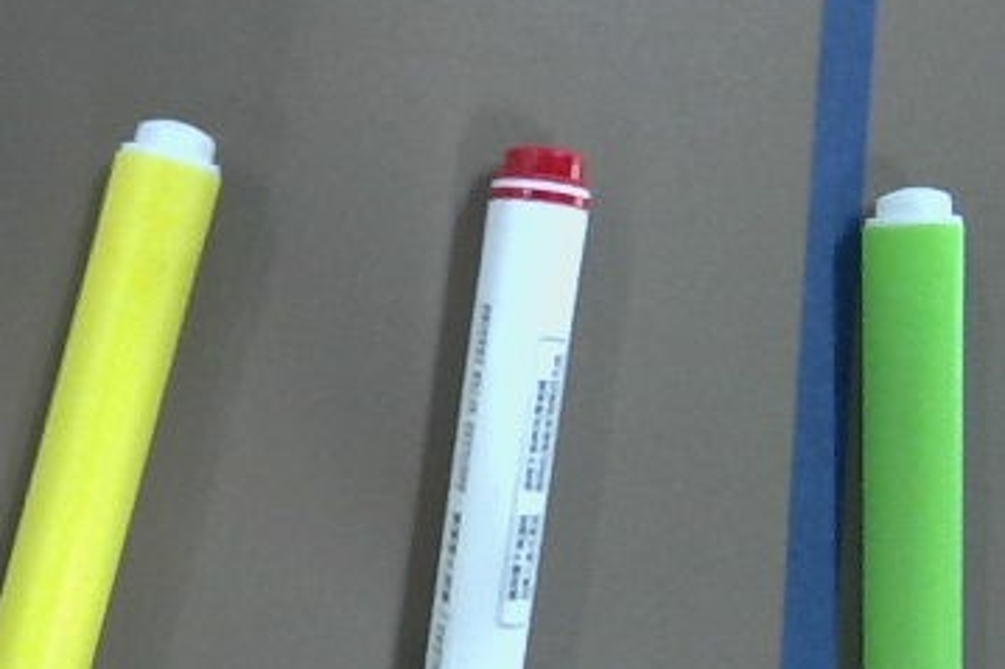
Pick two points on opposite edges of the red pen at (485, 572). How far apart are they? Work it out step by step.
Physical size ~ 1.4 cm
Endpoints: (439, 566), (533, 580)
Apparent size = sqrt((533 - 439)**2 + (580 - 566)**2) = 95 px
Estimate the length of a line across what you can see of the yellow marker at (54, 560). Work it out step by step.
Physical size ~ 1.5 cm
Endpoints: (12, 549), (112, 575)
Apparent size = sqrt((112 - 12)**2 + (575 - 549)**2) = 103 px
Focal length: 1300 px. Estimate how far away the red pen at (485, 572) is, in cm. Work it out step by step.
Depth = focal length * physical size / apparent size = 1300 * 1.4 / 95 = 19.2 cm
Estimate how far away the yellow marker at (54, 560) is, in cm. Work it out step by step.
Depth = focal length * physical size / apparent size = 1300 * 1.5 / 103 = 18.9 cm
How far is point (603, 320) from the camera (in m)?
0.213
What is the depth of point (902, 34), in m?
0.220
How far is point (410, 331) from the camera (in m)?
0.207
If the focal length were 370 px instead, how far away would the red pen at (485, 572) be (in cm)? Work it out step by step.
Depth = focal length * physical size / apparent size = 370 * 1.4 / 95 = 5.5 cm
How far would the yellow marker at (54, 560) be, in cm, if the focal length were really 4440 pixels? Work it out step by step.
Depth = focal length * physical size / apparent size = 4440 * 1.5 / 103 = 64.7 cm
